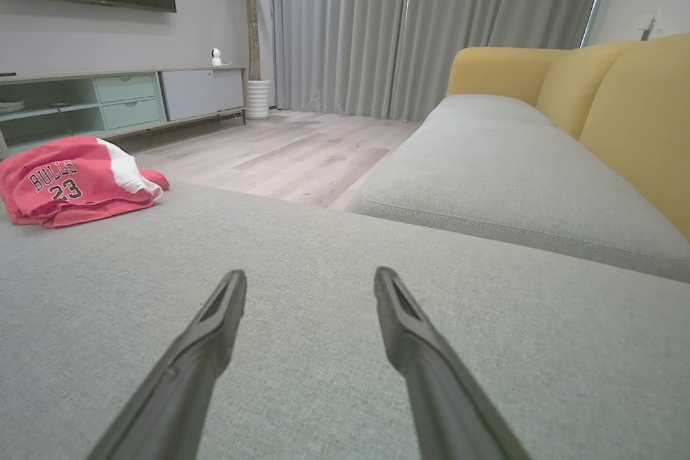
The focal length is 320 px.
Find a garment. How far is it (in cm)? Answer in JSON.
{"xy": [71, 183], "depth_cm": 42.7}
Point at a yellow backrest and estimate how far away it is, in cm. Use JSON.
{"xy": [650, 128], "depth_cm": 70.9}
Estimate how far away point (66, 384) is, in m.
0.199
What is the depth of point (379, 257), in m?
0.314
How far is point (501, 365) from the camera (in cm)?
20.3
